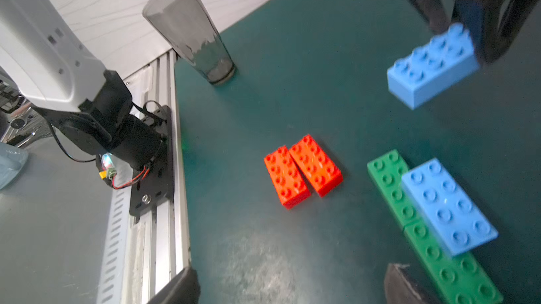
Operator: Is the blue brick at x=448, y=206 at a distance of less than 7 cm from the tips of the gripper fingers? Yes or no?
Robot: No.
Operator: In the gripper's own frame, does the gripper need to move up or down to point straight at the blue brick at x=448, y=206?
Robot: Down.
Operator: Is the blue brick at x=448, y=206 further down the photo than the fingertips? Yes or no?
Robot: No.
